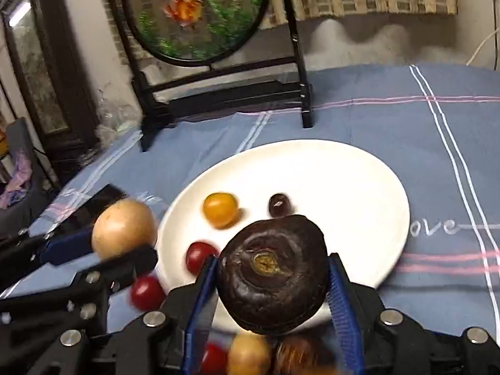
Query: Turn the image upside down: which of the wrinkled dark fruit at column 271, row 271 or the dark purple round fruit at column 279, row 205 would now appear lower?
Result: the dark purple round fruit
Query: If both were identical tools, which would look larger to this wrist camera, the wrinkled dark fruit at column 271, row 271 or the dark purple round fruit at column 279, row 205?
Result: the wrinkled dark fruit
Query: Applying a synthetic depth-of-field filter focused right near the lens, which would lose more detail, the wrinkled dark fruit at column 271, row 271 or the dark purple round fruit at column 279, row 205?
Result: the dark purple round fruit
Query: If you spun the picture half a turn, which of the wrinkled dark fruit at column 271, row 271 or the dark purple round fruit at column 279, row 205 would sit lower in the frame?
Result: the dark purple round fruit
